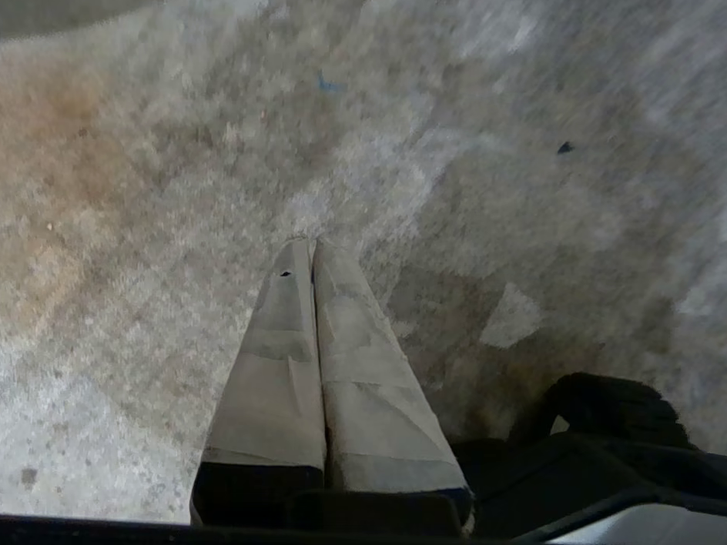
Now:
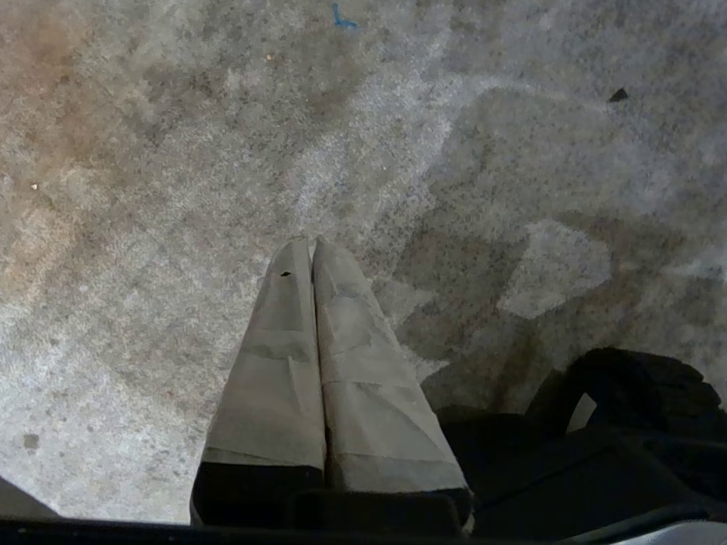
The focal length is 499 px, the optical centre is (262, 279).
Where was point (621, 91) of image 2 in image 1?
[566, 144]
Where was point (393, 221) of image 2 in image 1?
[375, 257]
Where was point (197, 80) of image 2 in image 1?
[199, 133]
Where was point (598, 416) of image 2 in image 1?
[571, 436]
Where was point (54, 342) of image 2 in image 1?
[58, 374]
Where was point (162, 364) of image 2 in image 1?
[161, 395]
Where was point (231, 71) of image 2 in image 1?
[229, 125]
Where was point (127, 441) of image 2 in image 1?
[124, 474]
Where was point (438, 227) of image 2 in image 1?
[416, 263]
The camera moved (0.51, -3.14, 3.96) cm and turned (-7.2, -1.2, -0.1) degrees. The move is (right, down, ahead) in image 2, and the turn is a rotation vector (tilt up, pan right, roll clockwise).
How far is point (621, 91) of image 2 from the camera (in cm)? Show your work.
Match in image 1: (566, 144)
Lens distortion: small
Corrected for the turn = (566, 144) rotated by (7.2, 1.2, 0.1) degrees = (595, 72)
Shift in x = 595 - 621 = -26 px
Pixels from centre = 595 - 262 = 333 px
Depth = (focal length × move right - pixels from centre × move ahead) / shift = (499 × 0.51 - 333 × 3.96) / (-26) = (254.49 - 1318.68) / (-26) = -1064.19 / (-26) = 40.9 cm
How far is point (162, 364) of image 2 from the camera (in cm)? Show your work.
Match in image 1: (161, 395)
Lens distortion: small
Corrected for the turn = (161, 395) rotated by (7.2, 1.2, 0.1) degrees = (174, 330)
Shift in y = 330 - 364 = -34 px
Pixels from centre = 330 - 279 = 51 px
Depth = (focal length × move down - pixels from centre × move ahead) / shift = (499 × (-3.14) - 51 × 3.96) / (-34) = (-1566.86 - 201.96) / (-34) = -1768.82 / (-34) = 52.0 cm
